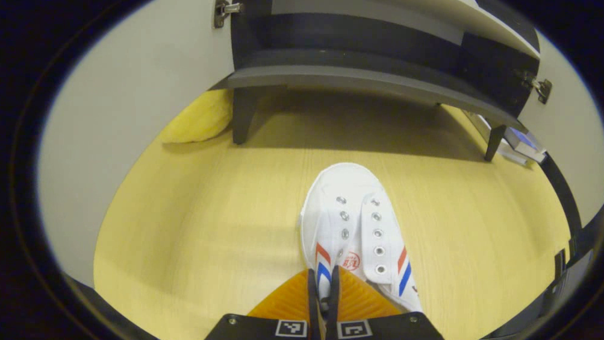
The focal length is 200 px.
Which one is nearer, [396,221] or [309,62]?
[396,221]

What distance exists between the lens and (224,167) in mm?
257

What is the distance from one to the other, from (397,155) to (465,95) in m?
0.158

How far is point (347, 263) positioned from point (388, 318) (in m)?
0.078

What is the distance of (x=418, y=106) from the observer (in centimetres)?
38.7

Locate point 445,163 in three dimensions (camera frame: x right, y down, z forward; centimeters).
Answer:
(23.3, -1.7, 25.2)

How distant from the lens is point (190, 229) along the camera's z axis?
19.2 centimetres

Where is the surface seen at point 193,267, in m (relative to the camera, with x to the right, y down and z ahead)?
(-0.124, 0.116, 0.160)

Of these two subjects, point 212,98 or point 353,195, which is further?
point 212,98

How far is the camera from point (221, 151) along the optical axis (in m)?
0.280

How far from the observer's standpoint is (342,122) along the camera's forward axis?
1.060 ft

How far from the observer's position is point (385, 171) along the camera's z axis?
0.242 metres

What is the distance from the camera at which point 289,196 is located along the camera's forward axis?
0.220 meters

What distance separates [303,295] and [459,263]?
7.44 inches

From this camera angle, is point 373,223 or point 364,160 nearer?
point 373,223

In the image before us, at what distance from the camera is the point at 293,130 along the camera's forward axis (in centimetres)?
30.8

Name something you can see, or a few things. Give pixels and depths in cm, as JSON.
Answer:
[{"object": "open shoe cabinet", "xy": [372, 75], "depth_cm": 18.4}]

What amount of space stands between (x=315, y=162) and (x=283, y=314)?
0.210 m
